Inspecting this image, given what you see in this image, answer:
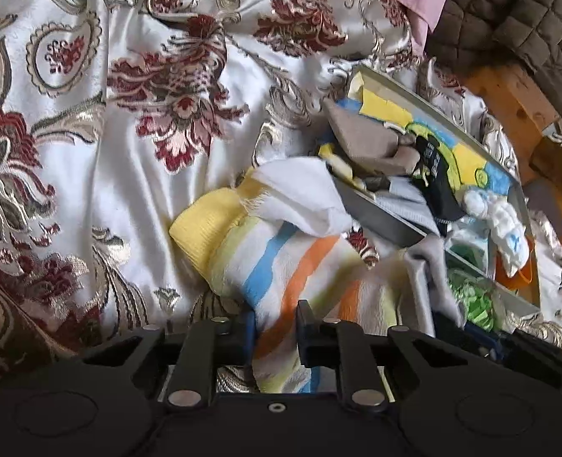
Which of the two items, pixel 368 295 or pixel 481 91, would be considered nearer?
pixel 368 295

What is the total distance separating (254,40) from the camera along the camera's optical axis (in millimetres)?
353

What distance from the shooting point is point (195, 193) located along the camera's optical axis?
0.601 feet

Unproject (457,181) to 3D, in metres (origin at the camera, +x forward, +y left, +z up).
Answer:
(0.395, -0.253, 0.069)

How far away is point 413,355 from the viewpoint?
0.07 m

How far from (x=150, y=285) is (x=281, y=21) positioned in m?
0.37

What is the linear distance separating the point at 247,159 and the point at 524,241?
303 mm

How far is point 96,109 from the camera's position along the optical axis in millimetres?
150

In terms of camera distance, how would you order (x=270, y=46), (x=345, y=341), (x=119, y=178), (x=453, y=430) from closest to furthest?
(x=453, y=430) → (x=345, y=341) → (x=119, y=178) → (x=270, y=46)

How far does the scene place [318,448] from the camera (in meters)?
0.05

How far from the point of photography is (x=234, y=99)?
0.858 ft

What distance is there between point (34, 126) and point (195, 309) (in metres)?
0.13

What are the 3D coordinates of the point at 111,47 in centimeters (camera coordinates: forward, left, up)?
(21.5, 15.0, 16.3)

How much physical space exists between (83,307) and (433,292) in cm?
17.2

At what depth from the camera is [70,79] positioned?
5.62 inches

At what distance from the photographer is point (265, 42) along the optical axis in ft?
1.20

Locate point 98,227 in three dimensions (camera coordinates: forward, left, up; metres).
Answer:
(0.143, 0.095, 0.001)

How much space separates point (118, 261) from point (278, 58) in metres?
0.33

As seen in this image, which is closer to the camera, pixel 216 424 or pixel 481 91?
pixel 216 424

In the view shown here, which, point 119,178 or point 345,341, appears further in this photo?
point 119,178

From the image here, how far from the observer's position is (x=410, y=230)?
0.861ft

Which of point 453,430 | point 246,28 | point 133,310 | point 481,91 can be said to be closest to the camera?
point 453,430

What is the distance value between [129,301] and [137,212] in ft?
0.16
